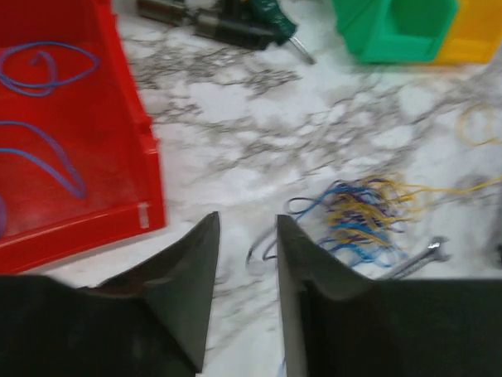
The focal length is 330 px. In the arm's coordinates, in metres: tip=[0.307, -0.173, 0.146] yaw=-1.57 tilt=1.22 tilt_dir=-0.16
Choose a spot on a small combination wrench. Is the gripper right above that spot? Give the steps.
Small combination wrench: at (498, 246)
Going straight down, the gripper lands at: (192, 250)
Error right in the picture ≈ 0.380 m
Error up in the picture ≈ 0.017 m
Picture right, in the arm's axes = (cos(yaw), sin(yaw)) = (cos(-1.57), sin(-1.57)) = (0.001, -1.000)
Picture up, in the arm's axes = (-sin(yaw), cos(yaw)) = (1.000, 0.001)
Move = error right · picture right + error up · picture up = 0.380 · (0.001, -1.000) + 0.017 · (1.000, 0.001) = (0.017, -0.380) m
New position = tip + move = (0.307, -0.173) + (0.017, -0.380) = (0.324, -0.553) m
Distance to move = √(0.017² + (-0.380)²) = 0.380 m
Lined up (within 0.02 m)? 0.380 ≥ 0.02, so no
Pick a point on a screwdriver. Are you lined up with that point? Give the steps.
Screwdriver: at (263, 4)
Going straight down, the gripper lands at: (192, 250)
Error right in the picture ≈ 0.046 m
Error up in the picture ≈ 0.235 m
Picture right, in the arm's axes = (cos(yaw), sin(yaw)) = (cos(-1.57), sin(-1.57)) = (0.001, -1.000)
Picture up, in the arm's axes = (-sin(yaw), cos(yaw)) = (1.000, 0.001)
Move = error right · picture right + error up · picture up = 0.046 · (0.001, -1.000) + 0.235 · (1.000, 0.001) = (0.235, -0.046) m
New position = tip + move = (0.307, -0.173) + (0.235, -0.046) = (0.542, -0.219) m
Distance to move = √(0.235² + (-0.046)²) = 0.239 m
Lined up (within 0.02 m)? 0.239 ≥ 0.02, so no
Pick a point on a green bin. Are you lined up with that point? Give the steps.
Green bin: at (393, 21)
Going straight down, the gripper lands at: (192, 250)
Error right in the picture ≈ 0.248 m
Error up in the picture ≈ 0.313 m
Picture right, in the arm's axes = (cos(yaw), sin(yaw)) = (cos(-1.57), sin(-1.57)) = (0.001, -1.000)
Picture up, in the arm's axes = (-sin(yaw), cos(yaw)) = (1.000, 0.001)
Move = error right · picture right + error up · picture up = 0.248 · (0.001, -1.000) + 0.313 · (1.000, 0.001) = (0.313, -0.248) m
New position = tip + move = (0.307, -0.173) + (0.313, -0.248) = (0.620, -0.421) m
Distance to move = √(0.313² + (-0.248)²) = 0.399 m
Lined up (within 0.02 m)? 0.399 ≥ 0.02, so no
